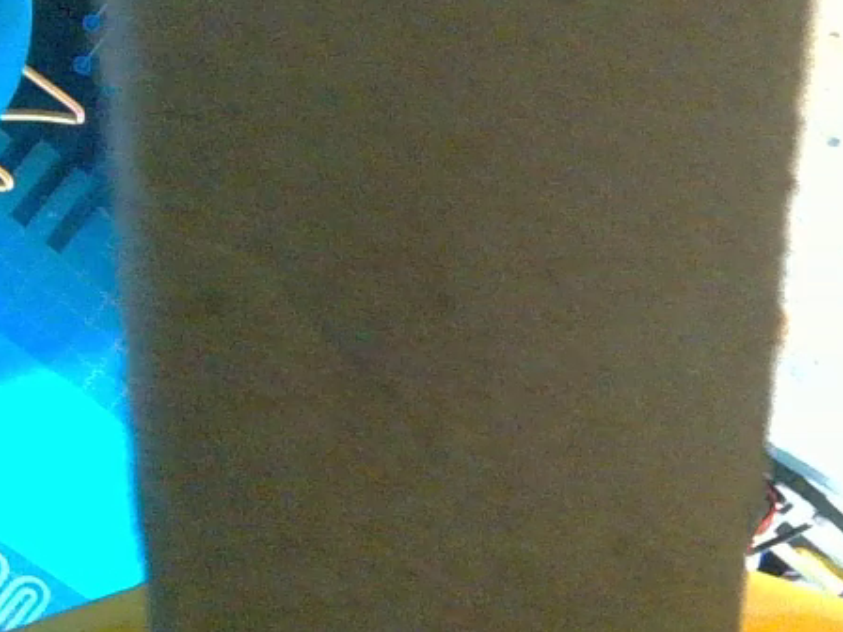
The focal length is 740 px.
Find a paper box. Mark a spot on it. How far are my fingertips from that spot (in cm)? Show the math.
Where the fingertips would meet: at (459, 578), depth: about 9.3 cm
Paper box: at (446, 279), depth: about 5.0 cm
Ahead = object depth - fingertip depth = 5.0 - 9.3 = -4.3 cm
Right of the fingertips: about -0.2 cm
Down from the fingertips: about -3.6 cm
Straight-line distance = sqrt(ahead^2 + right^2 + down^2) = sqrt((-4.3)^2 + (-0.2)^2 + (-3.6)^2) = 5.6 cm
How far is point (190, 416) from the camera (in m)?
0.049
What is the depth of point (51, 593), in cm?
81.2
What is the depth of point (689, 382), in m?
0.053
